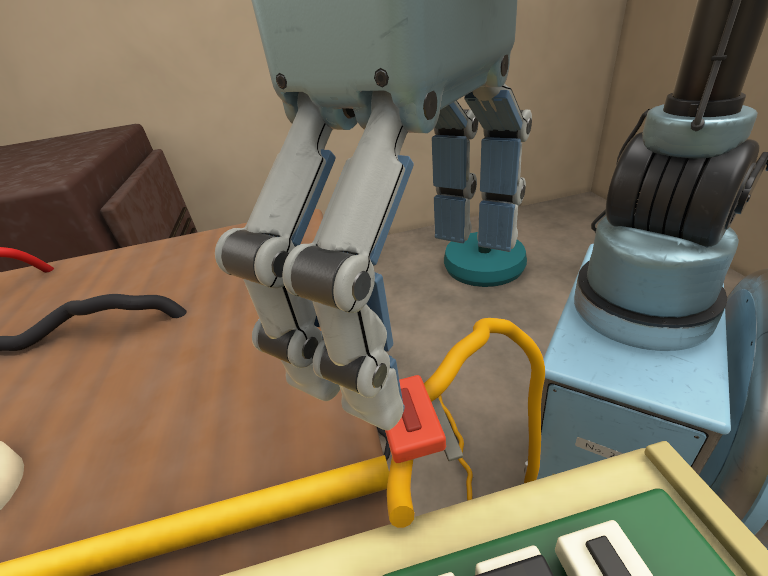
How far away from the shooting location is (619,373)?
564 millimetres

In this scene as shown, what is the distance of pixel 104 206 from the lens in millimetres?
1160

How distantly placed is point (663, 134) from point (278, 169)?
54.0cm

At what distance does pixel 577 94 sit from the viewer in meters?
2.062

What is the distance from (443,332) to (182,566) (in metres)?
1.344

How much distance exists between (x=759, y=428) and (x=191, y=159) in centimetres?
202.6

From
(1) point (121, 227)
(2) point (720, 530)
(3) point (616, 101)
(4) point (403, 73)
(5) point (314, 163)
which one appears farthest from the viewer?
(3) point (616, 101)

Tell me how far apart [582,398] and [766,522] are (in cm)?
24.9

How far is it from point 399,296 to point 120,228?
1055 mm

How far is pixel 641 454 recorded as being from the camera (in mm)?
242

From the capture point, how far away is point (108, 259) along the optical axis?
65.1 cm

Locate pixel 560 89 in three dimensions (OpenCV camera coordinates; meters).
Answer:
(0.889, -0.999, 2.028)

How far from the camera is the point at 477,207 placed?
2.294 meters

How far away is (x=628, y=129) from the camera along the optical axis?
79.87 inches

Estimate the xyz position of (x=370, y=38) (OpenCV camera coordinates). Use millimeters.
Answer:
(-3, -60, 97)

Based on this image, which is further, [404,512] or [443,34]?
[404,512]

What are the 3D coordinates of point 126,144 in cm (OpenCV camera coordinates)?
(-92.8, -51.7, 145.2)

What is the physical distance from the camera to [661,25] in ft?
5.676

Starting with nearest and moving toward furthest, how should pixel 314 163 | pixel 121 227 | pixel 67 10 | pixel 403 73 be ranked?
pixel 403 73
pixel 314 163
pixel 121 227
pixel 67 10

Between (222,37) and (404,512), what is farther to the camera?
(222,37)

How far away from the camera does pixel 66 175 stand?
1102 mm

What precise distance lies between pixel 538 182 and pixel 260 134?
1.517 meters

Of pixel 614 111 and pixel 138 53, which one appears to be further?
pixel 614 111
